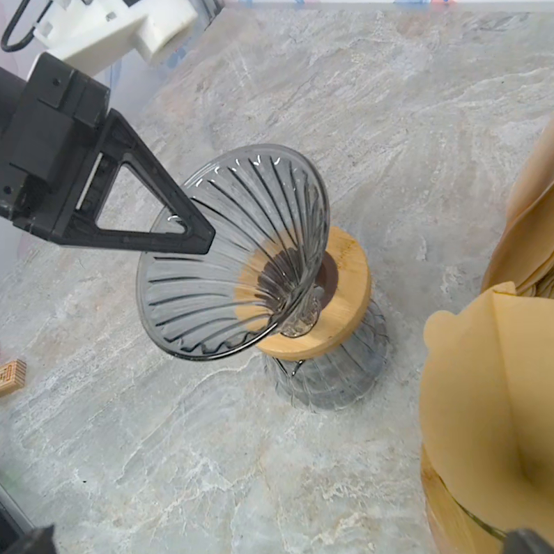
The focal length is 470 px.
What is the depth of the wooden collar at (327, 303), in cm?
31.3
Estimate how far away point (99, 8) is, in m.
0.23
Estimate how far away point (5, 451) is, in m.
0.50
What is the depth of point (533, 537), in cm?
8.5
